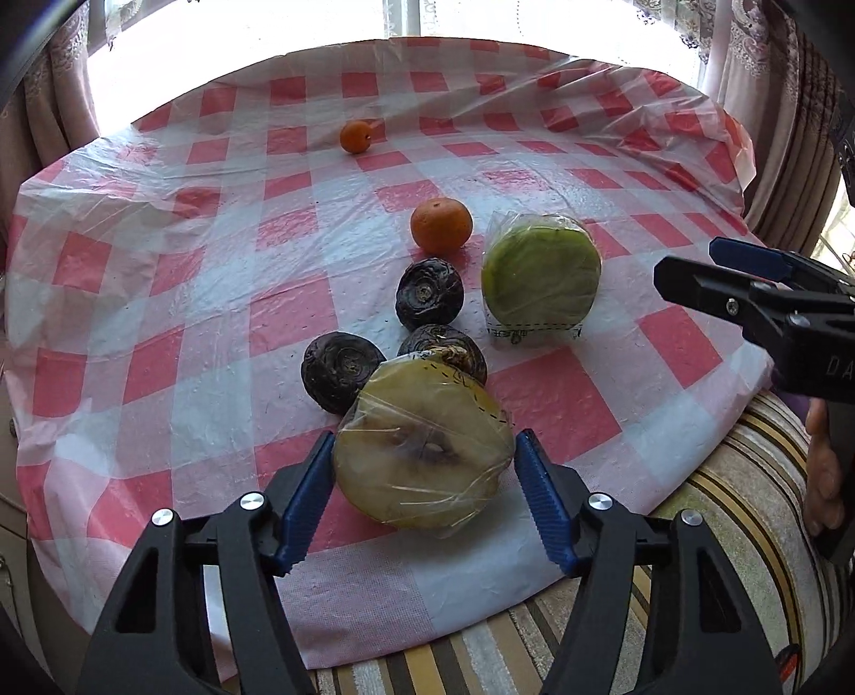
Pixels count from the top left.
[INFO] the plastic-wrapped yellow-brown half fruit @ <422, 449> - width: 5.8 cm.
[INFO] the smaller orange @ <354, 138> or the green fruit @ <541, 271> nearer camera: The green fruit.
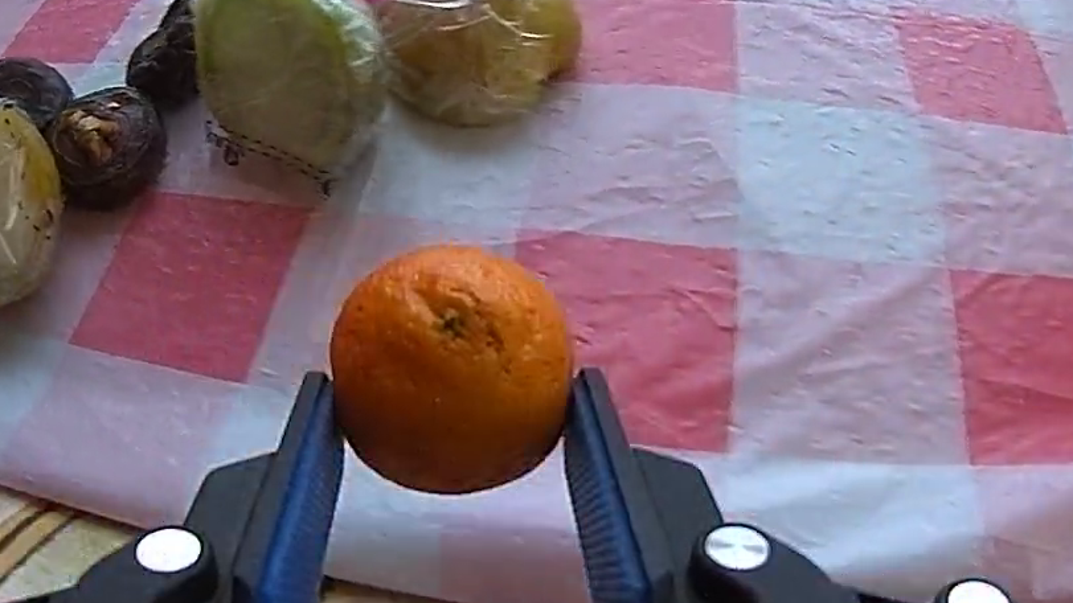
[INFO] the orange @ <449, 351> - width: 3.4 cm.
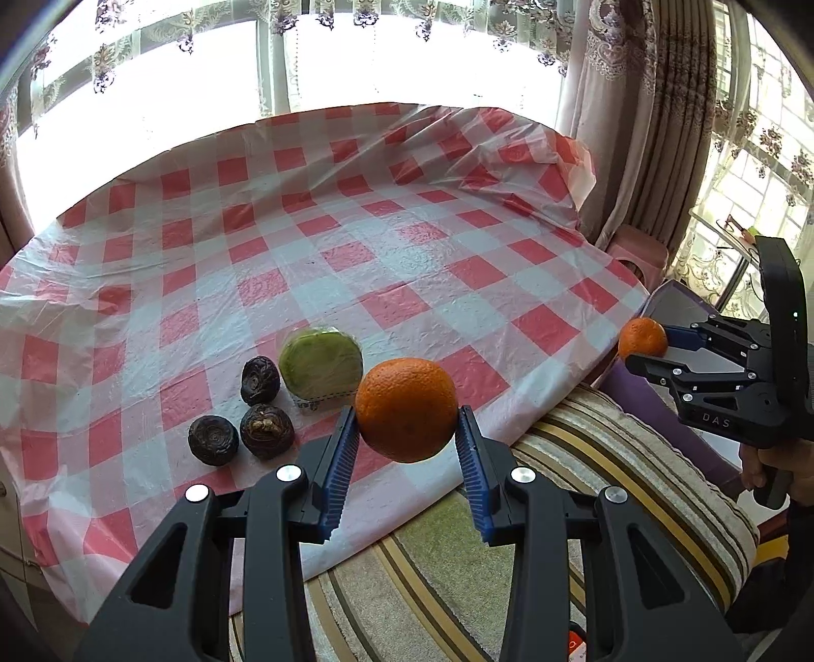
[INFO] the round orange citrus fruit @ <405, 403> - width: 3.7 cm.
